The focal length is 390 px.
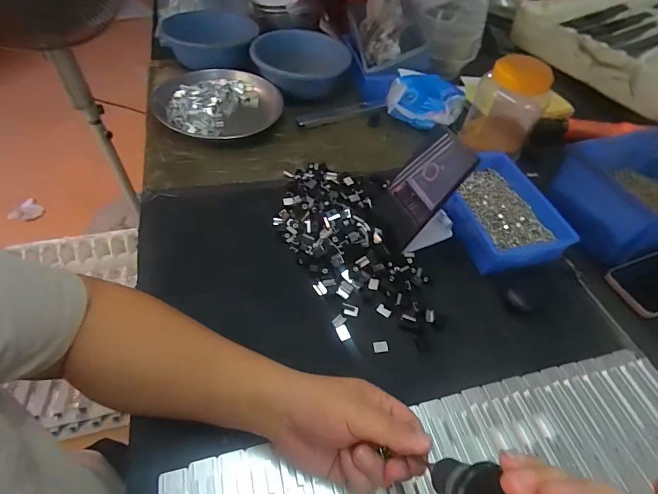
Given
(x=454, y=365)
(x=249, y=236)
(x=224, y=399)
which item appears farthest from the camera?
(x=249, y=236)

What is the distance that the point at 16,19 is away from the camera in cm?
84.0

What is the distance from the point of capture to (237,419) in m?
0.35

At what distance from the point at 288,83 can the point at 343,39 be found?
23.9cm

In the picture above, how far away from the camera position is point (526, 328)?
1.587ft

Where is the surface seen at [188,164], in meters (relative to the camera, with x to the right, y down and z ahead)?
(-0.230, -0.135, 0.640)

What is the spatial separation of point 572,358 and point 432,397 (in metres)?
0.18

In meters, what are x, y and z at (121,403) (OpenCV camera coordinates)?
(-0.194, 0.146, 0.365)

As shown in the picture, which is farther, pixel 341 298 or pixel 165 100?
pixel 165 100

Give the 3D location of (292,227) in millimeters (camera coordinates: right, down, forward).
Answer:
(-51, -27, 544)

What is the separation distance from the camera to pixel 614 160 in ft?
1.96

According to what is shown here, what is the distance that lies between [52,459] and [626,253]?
0.70 m

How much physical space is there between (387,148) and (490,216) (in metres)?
0.23

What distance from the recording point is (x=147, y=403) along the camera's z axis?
0.36 metres

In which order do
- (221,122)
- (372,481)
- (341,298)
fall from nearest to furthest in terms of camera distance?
(372,481), (341,298), (221,122)

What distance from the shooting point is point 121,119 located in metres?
1.22

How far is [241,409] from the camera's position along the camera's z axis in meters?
0.34

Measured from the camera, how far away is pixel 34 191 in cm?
164.7

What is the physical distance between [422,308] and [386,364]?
0.09 meters

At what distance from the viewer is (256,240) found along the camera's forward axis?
54.5 centimetres

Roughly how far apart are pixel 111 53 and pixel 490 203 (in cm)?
115.1

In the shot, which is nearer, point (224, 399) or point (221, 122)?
point (224, 399)

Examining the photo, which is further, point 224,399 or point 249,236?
point 249,236
